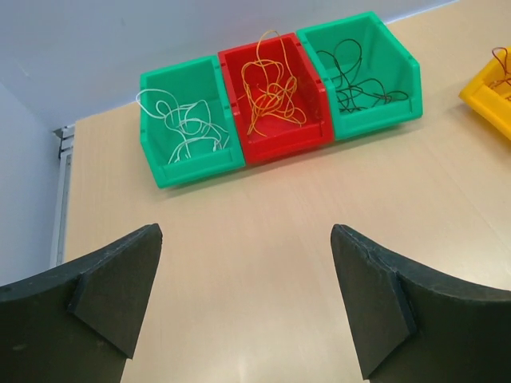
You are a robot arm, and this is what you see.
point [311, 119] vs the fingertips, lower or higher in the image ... higher
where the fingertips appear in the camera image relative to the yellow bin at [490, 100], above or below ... below
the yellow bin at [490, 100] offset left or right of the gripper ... 30 centimetres right
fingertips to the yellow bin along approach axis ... 26 centimetres
